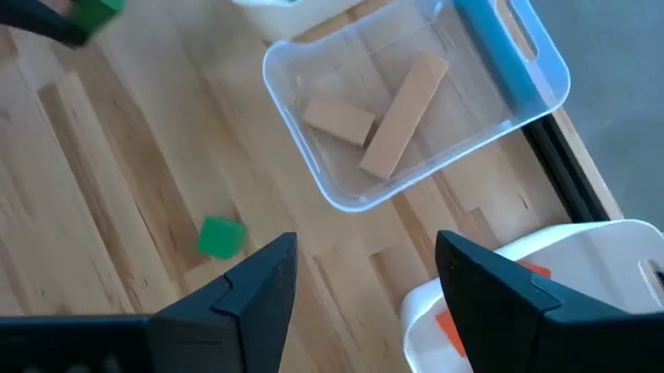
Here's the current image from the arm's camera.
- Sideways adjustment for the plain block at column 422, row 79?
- Right: 6.6 cm.
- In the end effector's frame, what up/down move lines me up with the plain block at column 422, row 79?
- Up: 4.0 cm.
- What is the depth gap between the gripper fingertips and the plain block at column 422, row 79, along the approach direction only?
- 22.3 cm.
